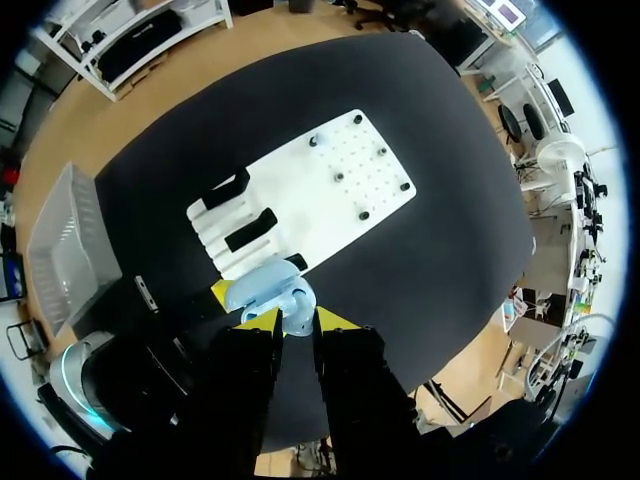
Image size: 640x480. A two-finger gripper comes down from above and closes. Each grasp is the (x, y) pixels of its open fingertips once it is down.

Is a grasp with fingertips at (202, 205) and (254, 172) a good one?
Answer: Yes

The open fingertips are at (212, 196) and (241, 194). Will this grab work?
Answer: No

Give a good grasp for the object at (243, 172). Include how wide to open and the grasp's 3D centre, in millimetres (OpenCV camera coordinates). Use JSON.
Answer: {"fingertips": [[223, 180], [236, 205]], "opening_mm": 41, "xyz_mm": [-98, -52, 256]}

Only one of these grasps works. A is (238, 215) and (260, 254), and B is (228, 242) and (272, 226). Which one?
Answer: A

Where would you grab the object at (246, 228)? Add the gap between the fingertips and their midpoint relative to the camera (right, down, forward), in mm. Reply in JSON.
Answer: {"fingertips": [[249, 213], [267, 243]], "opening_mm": 43, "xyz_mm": [-58, -6, 253]}

